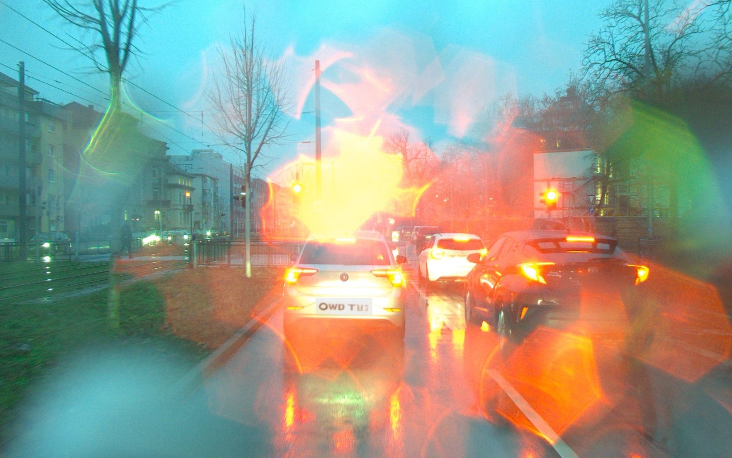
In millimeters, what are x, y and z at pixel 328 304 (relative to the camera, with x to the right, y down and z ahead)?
(-480, 931, 8646)

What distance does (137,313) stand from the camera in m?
11.2

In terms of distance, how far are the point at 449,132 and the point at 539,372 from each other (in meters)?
10.8

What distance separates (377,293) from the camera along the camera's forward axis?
348 inches

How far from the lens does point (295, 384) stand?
8.63 metres

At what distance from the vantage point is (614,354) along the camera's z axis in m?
7.27

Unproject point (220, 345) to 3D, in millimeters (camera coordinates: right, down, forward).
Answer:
(-1733, 1327, 8020)

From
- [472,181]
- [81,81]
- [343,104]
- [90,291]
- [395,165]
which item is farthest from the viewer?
[395,165]

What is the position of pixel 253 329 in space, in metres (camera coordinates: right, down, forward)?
(-1.57, 1.34, 9.42)

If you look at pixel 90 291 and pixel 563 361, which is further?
pixel 90 291

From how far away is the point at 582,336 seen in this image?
7.32m

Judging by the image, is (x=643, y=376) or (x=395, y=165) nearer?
(x=643, y=376)

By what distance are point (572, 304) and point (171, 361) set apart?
4.40m

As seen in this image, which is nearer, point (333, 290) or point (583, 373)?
point (583, 373)

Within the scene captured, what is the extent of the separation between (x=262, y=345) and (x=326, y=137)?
27.4m

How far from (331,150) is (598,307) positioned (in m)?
28.8

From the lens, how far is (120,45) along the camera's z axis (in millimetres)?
8540

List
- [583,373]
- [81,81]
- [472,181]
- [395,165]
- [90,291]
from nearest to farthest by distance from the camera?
1. [583,373]
2. [81,81]
3. [90,291]
4. [472,181]
5. [395,165]

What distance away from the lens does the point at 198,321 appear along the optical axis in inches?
398

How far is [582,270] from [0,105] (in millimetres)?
74923

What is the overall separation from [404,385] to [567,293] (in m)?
2.53

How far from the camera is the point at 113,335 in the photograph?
8104 millimetres

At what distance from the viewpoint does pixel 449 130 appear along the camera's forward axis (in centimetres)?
1734
